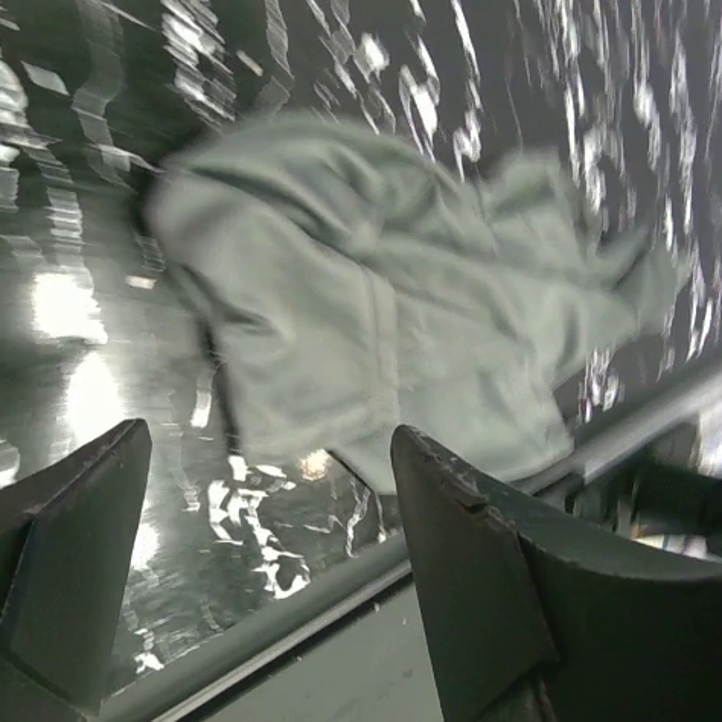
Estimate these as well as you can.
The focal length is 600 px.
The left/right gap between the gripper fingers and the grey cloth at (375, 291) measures 5 centimeters right.
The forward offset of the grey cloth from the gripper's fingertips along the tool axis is 15 centimeters.
